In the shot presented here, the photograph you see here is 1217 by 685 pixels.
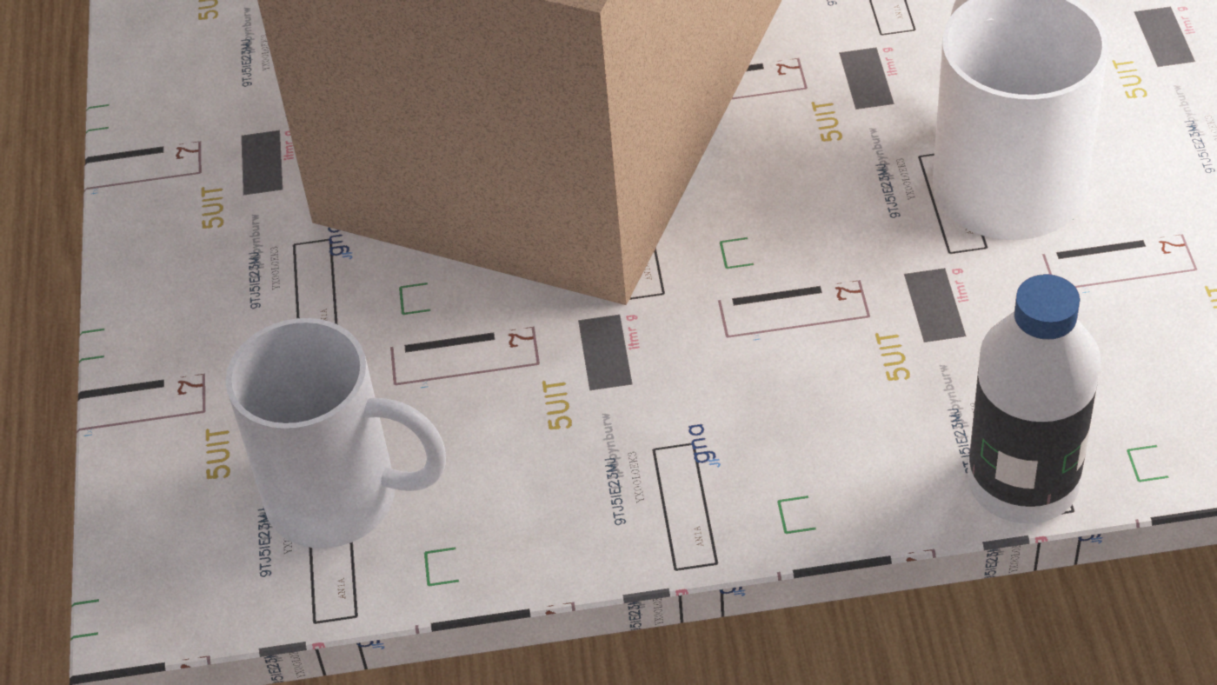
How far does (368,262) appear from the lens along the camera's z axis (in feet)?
4.202

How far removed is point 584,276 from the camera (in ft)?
4.074

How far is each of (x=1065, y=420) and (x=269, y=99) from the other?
561 millimetres

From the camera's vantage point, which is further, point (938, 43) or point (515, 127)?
point (938, 43)

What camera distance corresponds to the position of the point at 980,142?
1.211m

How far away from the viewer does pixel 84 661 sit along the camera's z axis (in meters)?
1.119

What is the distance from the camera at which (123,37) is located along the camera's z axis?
1.419 metres

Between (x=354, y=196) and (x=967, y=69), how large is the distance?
0.359 meters

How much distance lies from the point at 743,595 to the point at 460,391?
0.659 ft

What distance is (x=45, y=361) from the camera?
243.2cm

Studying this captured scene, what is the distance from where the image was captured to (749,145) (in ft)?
4.335

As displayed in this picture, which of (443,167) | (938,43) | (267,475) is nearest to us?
(267,475)

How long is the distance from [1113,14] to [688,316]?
35.6 centimetres

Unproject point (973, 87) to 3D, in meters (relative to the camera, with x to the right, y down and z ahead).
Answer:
(0.196, -0.137, 1.185)

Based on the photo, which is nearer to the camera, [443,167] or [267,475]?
[267,475]

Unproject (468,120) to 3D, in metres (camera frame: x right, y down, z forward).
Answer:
(-0.075, -0.119, 1.178)

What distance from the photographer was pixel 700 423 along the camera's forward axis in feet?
3.904
